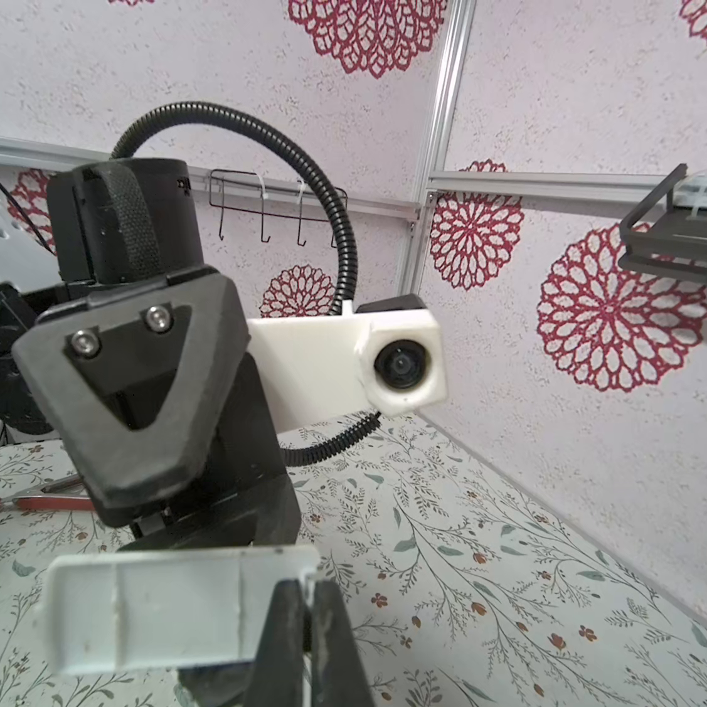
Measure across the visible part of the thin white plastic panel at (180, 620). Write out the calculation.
Actual span ≈ 2.8 cm
Opposite edges: (176, 550), (184, 667)
Apparent span = √((184 - 176)² + (667 - 550)²) = 117 px
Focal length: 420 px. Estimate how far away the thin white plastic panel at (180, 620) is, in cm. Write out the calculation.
Depth = focal length · actual span / apparent span = 420 · 2.8 / 117 = 10.1 cm
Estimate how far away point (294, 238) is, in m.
0.765
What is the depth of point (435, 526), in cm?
55.0
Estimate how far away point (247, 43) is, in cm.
63.6
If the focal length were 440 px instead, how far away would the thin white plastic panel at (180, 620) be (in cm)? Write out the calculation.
Depth = focal length · actual span / apparent span = 440 · 2.8 / 117 = 10.5 cm
